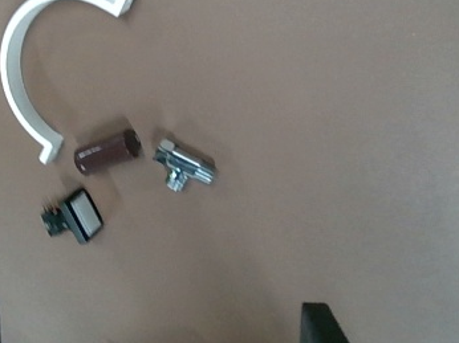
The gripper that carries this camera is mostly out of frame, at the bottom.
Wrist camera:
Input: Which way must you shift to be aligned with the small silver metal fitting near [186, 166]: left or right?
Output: right
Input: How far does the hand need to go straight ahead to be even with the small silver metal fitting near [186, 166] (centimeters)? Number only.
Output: 32.0
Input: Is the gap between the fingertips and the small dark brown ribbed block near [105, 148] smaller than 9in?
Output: nope
